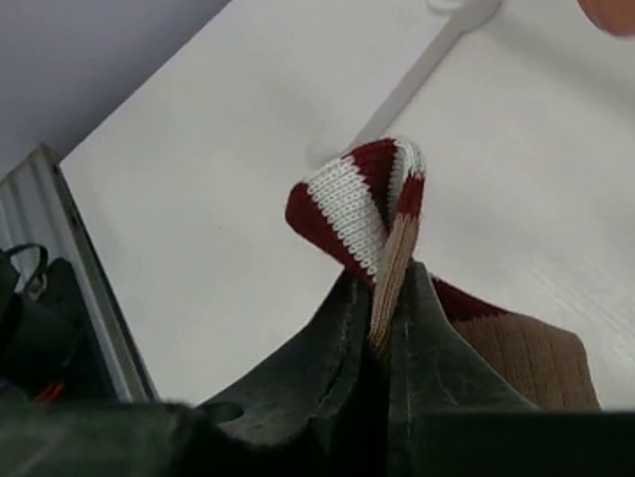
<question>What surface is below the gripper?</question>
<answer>It is a plain, smooth white surface.</answer>
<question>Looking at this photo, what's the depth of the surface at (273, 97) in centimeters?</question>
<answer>The surface at (273, 97) sits about 62.3 cm away.</answer>
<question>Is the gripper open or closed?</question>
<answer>Closed, pinching something</answer>
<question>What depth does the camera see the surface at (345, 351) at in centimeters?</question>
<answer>Maybe 9.7 cm.</answer>
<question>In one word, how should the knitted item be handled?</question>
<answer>Gently</answer>
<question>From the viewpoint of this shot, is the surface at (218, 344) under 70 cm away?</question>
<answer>yes</answer>
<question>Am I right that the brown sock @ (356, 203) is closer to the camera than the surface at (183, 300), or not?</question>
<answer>yes</answer>
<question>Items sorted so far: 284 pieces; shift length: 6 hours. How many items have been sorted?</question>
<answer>So far, 284 pieces have been sorted.</answer>
